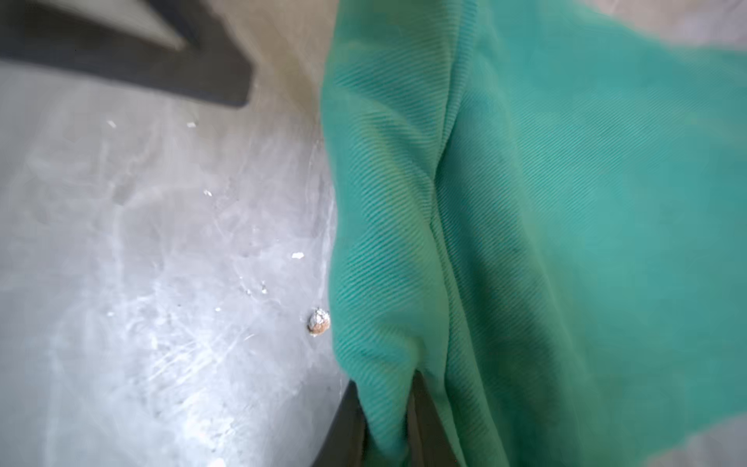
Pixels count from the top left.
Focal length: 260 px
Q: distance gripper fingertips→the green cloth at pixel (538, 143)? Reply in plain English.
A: Straight-line range from the fingertips to the green cloth: 127 mm.
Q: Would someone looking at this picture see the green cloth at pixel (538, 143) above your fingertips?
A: Yes.
